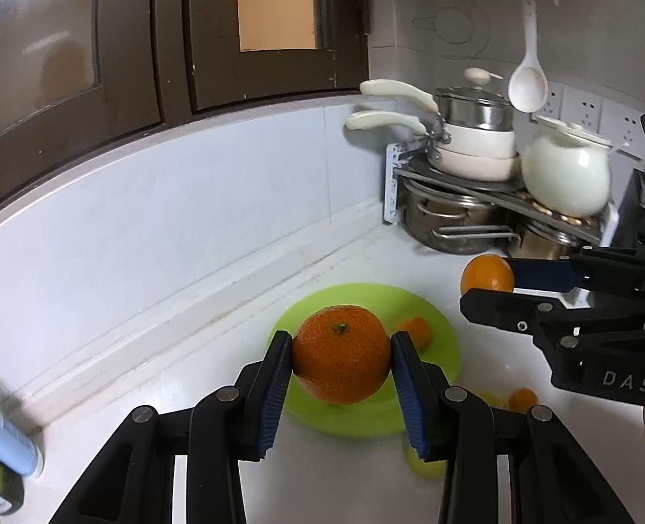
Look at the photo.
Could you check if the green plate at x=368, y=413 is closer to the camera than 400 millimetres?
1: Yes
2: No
1
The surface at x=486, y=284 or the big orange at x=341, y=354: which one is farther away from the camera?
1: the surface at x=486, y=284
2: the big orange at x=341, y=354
1
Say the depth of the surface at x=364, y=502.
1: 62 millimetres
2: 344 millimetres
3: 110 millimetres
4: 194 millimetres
4
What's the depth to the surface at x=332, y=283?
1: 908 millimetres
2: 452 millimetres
2
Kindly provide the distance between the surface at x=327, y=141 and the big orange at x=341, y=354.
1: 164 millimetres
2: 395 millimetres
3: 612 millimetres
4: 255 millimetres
2
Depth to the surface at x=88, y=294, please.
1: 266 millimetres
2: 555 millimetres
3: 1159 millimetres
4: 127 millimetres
1
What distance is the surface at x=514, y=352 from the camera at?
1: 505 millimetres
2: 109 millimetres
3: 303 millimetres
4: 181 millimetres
3
